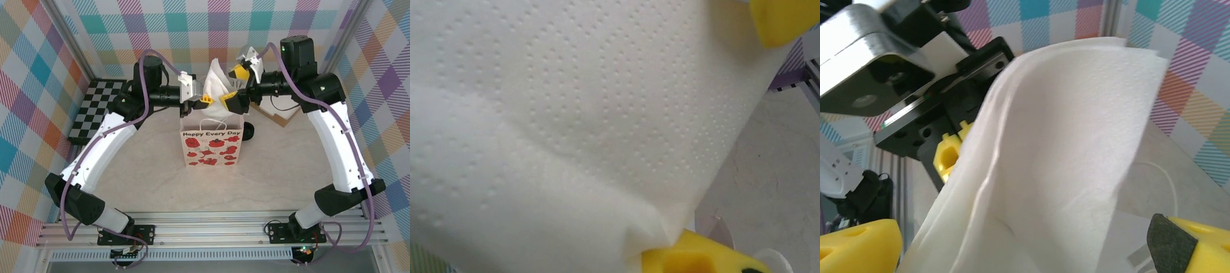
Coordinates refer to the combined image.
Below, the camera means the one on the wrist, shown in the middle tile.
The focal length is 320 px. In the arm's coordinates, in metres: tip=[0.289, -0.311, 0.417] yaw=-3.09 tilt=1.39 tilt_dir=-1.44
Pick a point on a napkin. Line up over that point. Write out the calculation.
Napkin: at (567, 106)
Going straight down, the gripper lands at: (638, 235)
Gap right in the image ≈ 0.011 m (measured in the arm's xy plane; from this camera angle, the point appears left of the landing spot)
Gap up in the image ≈ -0.010 m (measured in the arm's xy plane; from this camera angle, the point appears above the landing spot)
Image right, in the arm's axes = (cos(yaw), sin(yaw)) = (cos(-3.09), sin(-3.09)) = (-0.999, -0.052)
Image up, in the arm's axes = (-sin(yaw), cos(yaw)) = (0.052, -0.999)
Move = gap right * image right + gap up * image up = 0.011 * (-0.999, -0.052) + (-0.010) * (0.052, -0.999) = (-0.012, 0.009) m
Goal = tip + move = (0.289, -0.311) + (-0.012, 0.009) = (0.277, -0.302) m
Length of the move = sqrt((-0.012)^2 + 0.009^2) = 0.015 m
Lined up before moving (within 0.02 m)? 0.015 < 0.02, so yes
